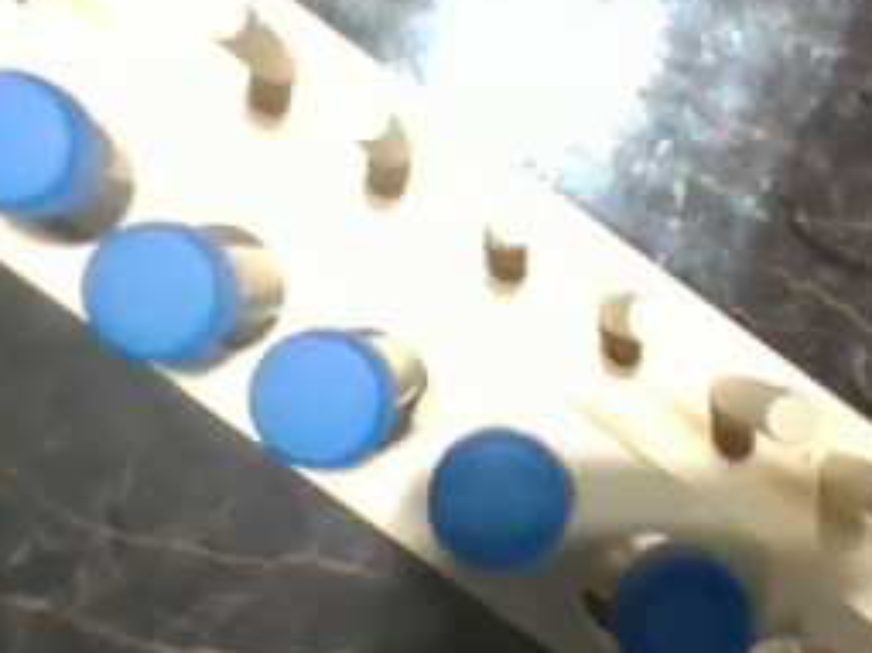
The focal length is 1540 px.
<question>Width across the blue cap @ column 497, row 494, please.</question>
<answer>21 mm</answer>
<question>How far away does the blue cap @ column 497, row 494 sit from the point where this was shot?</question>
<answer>223 mm</answer>
